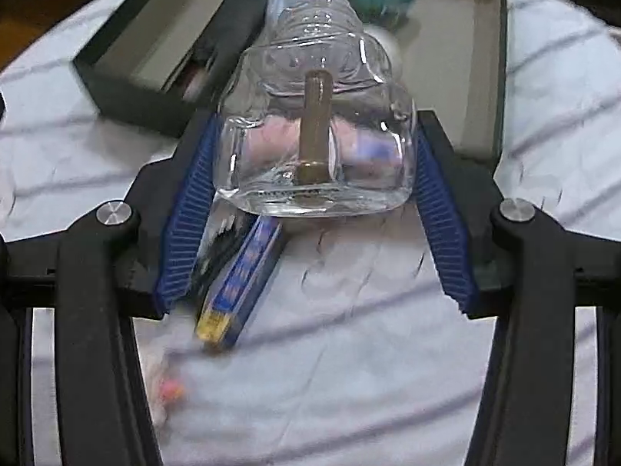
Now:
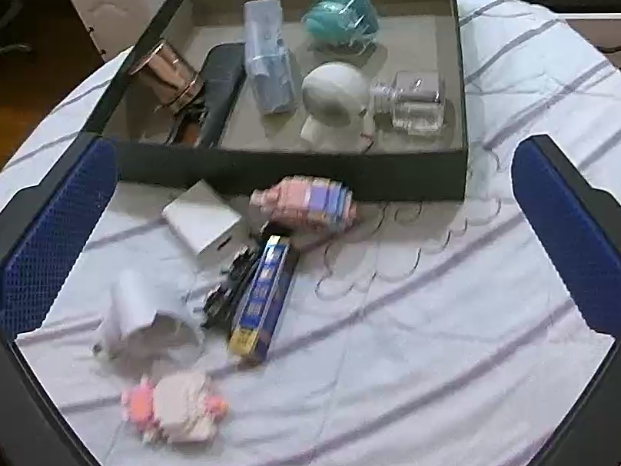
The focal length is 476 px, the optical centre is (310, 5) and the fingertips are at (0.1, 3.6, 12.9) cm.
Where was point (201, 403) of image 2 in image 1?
[155, 385]
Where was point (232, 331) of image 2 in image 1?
[202, 311]
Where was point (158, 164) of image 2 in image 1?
[151, 106]
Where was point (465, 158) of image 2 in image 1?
[494, 160]
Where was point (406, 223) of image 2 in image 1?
[414, 222]
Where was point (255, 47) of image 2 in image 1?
out of view
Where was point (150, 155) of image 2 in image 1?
[143, 95]
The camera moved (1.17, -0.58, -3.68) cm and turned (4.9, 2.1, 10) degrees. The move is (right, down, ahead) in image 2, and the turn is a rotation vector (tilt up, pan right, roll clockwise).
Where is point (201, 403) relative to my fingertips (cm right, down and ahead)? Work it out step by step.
Match in image 1: (155, 385)
Lens distortion: large, but it has little effect on this depth
With the camera's turn undone = (155, 385) rotated by (-4.9, -2.1, -10) degrees = (201, 487)
Disparity in y = 487 − 403 = 84 px
Pixels from centre = 487 − 5 = 482 px
Depth = (focal length × move down − pixels from centre × move ahead) ÷ disparity = (476 × (-0.58) − 482 × (-3.68)) ÷ 84 = (-276.08 − (-1773.76)) ÷ 84 = 1497.68 ÷ 84 = 17.8 cm
Right of the camera ≈ -5.7 cm
Down from the camera ≈ 20.8 cm
From the fingertips = (right, down, depth) − fingertips = (-5.7, 20.8, 17.8) − (0.1, 3.6, 12.9) = (-5.8, 17.2, 4.9) cm
Between the fingers? no
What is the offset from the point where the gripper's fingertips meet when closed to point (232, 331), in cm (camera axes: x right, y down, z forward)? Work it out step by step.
Match in image 1: (202, 311)
Lens distortion: too large to triangulate
Depth ≈ 22.4 cm
Right of the camera ≈ -4.5 cm
Down from the camera ≈ 18.8 cm
From the fingertips = (right, down, depth) − fingertips = (-4.5, 18.8, 22.4) − (0.1, 3.6, 12.9) = (-4.6, 15.2, 9.5) cm
Between the fingers? no
